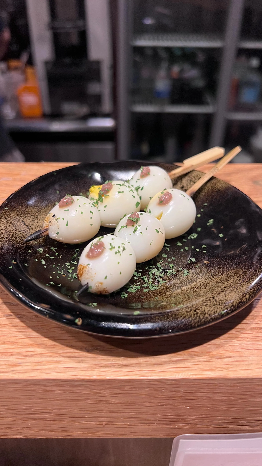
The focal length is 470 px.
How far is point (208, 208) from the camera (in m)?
0.259
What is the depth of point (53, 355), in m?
0.210
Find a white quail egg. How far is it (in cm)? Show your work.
Position in the image: (106, 264)
Edge pixels: (84, 284), (127, 242)
Span in pixels = sqrt((127 - 84)^2 + (284 - 242)^2) = 60 px
Real span ≈ 2.8 cm
Distance from the camera = focal length * real span / span in pixels = 470 * 2.8 / 60 = 21.9 cm
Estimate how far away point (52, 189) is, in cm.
26.2
